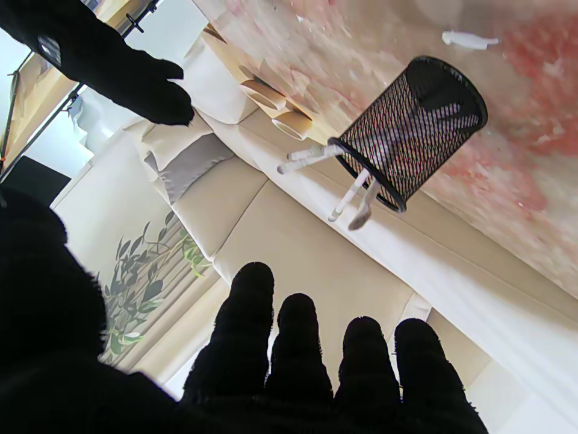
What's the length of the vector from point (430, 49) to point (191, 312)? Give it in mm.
Around 592 mm.
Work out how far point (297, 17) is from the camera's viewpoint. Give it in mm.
I'd say 376 mm.
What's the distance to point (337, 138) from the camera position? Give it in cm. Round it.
The camera is 27 cm from point (337, 138).
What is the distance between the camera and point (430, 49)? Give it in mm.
Roughly 249 mm from the viewpoint.
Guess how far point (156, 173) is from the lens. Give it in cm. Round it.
The depth is 89 cm.
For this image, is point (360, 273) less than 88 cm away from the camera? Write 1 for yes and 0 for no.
1
